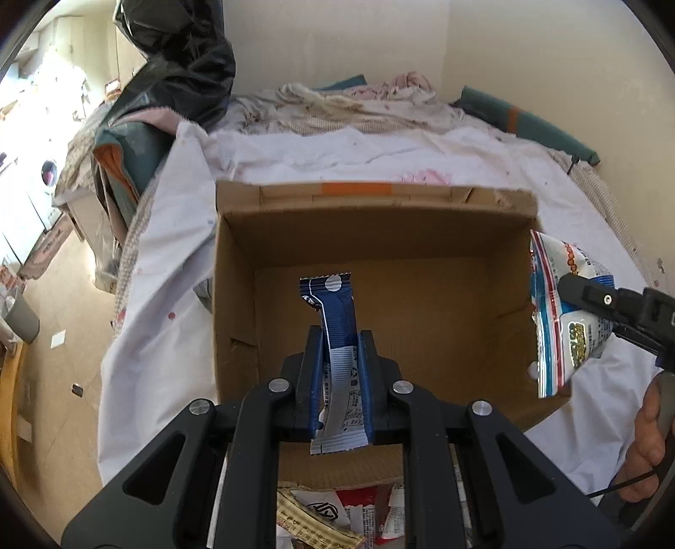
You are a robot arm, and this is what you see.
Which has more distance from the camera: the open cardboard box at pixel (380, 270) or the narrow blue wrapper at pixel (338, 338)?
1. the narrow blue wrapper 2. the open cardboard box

2

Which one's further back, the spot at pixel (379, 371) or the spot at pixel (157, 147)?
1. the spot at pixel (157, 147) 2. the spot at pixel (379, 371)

1

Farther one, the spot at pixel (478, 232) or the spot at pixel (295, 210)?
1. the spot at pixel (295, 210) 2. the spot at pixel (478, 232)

2

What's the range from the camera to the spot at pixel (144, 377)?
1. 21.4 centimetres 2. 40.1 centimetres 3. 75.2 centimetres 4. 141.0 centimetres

1

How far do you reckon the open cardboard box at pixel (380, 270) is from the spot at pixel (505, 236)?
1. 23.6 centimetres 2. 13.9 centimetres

2

